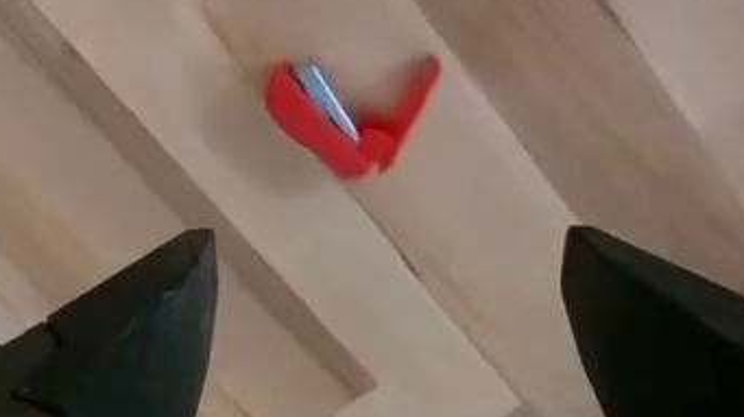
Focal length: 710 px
claw tip to the red staple remover at (317,123) distance	9.5 centimetres.
